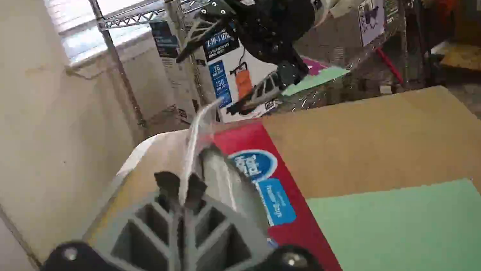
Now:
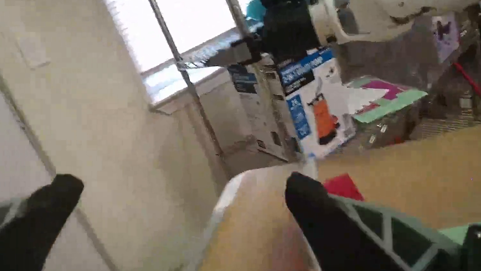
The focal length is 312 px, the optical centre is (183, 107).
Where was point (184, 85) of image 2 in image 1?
[105, 47]
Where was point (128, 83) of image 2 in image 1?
[44, 41]
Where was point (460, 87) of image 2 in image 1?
[382, 75]
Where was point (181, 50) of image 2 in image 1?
[105, 12]
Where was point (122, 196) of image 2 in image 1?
[33, 165]
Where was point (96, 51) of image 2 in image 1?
[7, 2]
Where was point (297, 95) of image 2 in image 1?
[220, 62]
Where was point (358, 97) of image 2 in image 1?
hidden
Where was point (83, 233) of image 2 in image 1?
out of view
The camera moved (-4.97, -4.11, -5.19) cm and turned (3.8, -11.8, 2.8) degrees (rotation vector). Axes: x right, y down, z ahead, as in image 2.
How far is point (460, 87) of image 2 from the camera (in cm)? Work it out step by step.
In image 1: (382, 75)
Lens distortion: too large to triangulate
Estimated depth ≈ 150.5 cm
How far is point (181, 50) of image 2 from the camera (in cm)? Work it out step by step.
In image 1: (105, 12)
Lens distortion: small
Without the rotation = (105, 12) rotated by (-3.8, 11.8, -2.8) degrees = (168, 39)
Parallax in x = 168 − 181 = -13 px
Pixels from centre = 168 − 183 = -15 px
Depth = (focal length × move right − pixels from centre × move ahead) ÷ parallax = (312 × (-4.97) − (-15) × (-5.19)) ÷ (-13) = (-1550.64 − 77.85) ÷ (-13) = -1628.49 ÷ (-13) = 125.3 cm
